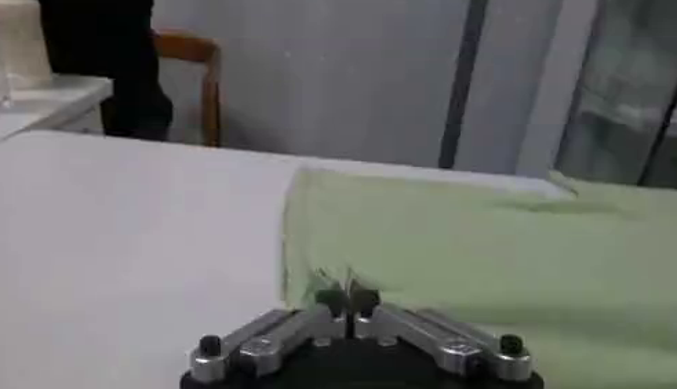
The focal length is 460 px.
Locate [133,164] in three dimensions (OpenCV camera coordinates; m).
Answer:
(-0.232, -0.033, 0.501)

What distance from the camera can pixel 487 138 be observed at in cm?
188.5

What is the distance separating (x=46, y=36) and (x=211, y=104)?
0.423m

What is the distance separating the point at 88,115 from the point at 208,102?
41.1cm

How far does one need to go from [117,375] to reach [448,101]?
1733 mm

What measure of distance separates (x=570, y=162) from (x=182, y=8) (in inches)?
58.12

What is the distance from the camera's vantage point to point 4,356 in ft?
0.853

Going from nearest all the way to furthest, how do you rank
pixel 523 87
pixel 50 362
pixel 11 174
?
pixel 50 362 < pixel 11 174 < pixel 523 87

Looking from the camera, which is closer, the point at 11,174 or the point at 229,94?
the point at 11,174

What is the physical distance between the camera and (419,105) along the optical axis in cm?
183.3

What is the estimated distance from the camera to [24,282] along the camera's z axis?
0.316 m

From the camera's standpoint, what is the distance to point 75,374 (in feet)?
0.836

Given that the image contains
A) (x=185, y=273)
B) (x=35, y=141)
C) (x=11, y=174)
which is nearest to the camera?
(x=185, y=273)

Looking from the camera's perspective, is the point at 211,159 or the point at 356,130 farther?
the point at 356,130

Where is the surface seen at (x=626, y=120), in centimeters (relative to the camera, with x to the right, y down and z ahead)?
(76.1, -19.6, 122.8)

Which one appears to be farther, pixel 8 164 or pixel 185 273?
pixel 8 164

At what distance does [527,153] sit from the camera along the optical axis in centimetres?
183.2

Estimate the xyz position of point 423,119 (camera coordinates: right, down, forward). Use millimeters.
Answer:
(344, -305, 1858)

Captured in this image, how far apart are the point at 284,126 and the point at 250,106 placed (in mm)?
161

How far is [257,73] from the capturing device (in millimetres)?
1783

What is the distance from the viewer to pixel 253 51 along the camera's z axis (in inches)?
68.75

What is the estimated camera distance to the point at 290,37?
1.726 metres

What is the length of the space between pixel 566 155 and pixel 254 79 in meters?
1.166
